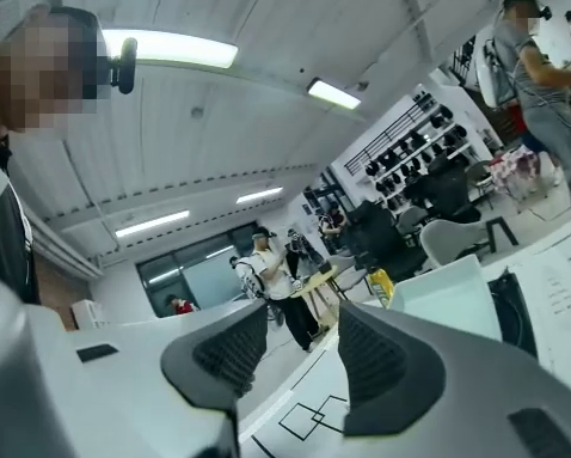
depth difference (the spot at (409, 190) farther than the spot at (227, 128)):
45 centimetres.
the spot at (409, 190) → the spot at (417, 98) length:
700 centimetres.
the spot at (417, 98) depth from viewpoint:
565 centimetres.
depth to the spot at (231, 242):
481 centimetres.
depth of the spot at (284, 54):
148 centimetres.
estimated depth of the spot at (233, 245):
478 centimetres.
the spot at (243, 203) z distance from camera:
430 centimetres.
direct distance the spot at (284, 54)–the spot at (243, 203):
326 centimetres.
